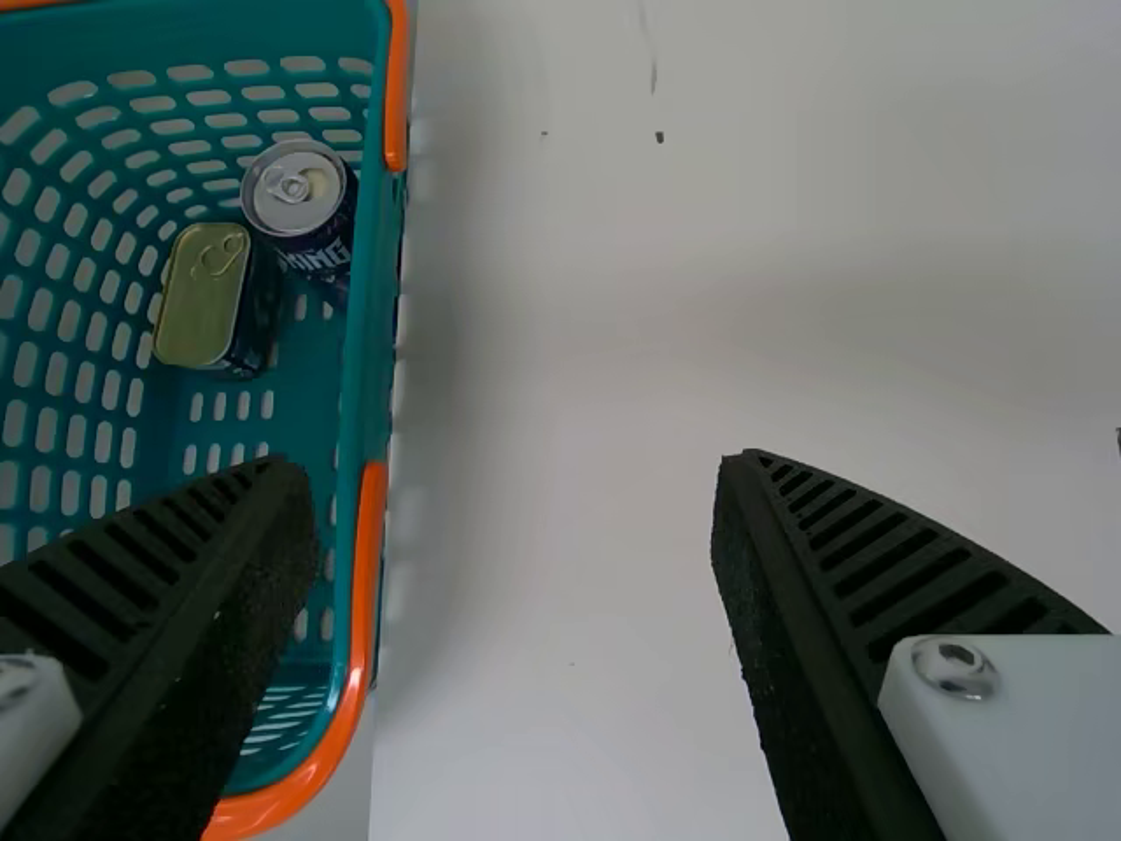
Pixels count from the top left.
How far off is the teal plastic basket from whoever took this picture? 41.1 centimeters
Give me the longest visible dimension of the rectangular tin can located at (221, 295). 10.1 centimeters
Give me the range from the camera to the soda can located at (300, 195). 33.3 centimeters
